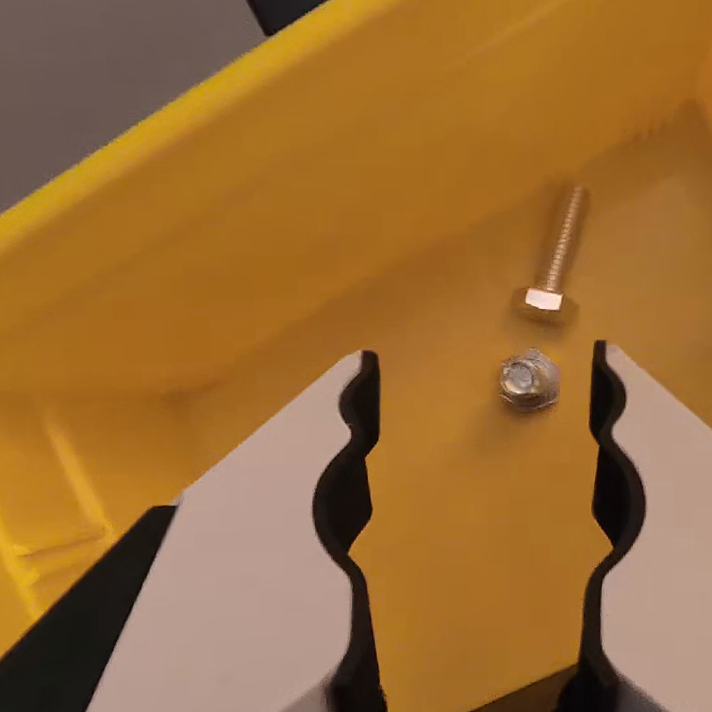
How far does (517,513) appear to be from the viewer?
0.666 ft

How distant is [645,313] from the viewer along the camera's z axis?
0.194 m

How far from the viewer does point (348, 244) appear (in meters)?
0.192

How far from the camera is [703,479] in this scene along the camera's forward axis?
8.8cm

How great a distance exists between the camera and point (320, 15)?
123 mm

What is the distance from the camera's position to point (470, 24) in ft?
0.428

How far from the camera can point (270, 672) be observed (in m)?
0.072

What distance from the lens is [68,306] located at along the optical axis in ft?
0.547

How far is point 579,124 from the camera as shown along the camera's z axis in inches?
7.07
